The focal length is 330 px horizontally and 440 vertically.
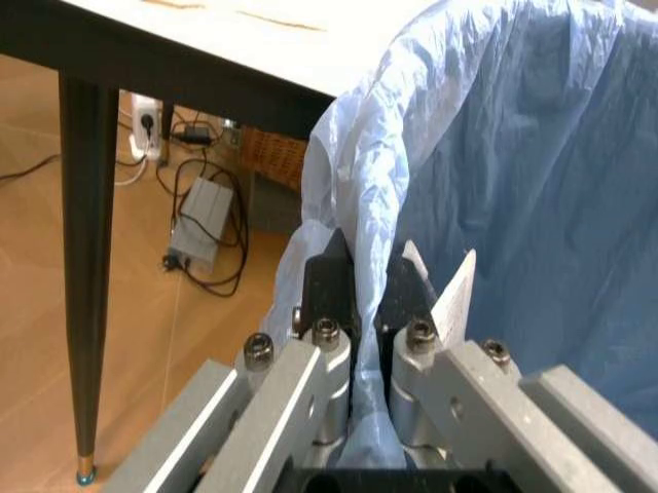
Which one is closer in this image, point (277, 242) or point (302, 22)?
point (302, 22)

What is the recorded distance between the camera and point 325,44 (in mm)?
267

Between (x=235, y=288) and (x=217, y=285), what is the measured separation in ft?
0.18

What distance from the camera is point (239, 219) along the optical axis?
1.14 metres

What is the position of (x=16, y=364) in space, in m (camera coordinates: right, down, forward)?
(-0.677, 0.190, 0.718)

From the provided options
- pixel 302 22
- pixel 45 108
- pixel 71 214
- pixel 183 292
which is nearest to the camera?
pixel 302 22

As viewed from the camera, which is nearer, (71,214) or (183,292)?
(71,214)

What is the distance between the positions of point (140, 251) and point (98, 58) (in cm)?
83.7

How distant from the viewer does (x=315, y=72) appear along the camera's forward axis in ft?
0.81

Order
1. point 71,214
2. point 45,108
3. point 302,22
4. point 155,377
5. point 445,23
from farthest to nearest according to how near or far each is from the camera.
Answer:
point 45,108
point 155,377
point 71,214
point 302,22
point 445,23

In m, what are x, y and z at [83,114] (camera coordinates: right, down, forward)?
(-0.216, -0.090, 0.292)

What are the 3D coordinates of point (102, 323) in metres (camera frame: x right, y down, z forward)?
(-0.305, 0.076, 0.448)

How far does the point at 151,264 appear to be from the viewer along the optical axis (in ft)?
3.10

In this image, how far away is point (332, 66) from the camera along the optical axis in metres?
0.25

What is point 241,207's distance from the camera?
1.17m

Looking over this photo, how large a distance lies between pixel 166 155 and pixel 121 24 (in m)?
1.04

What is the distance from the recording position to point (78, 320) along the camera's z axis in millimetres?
426

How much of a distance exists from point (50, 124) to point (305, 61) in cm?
120.0

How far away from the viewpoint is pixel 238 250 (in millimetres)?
1080

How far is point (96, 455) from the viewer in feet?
2.28

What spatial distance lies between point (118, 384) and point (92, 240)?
1.719 ft

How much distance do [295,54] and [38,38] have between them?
0.17m

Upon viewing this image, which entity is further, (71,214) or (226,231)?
(226,231)
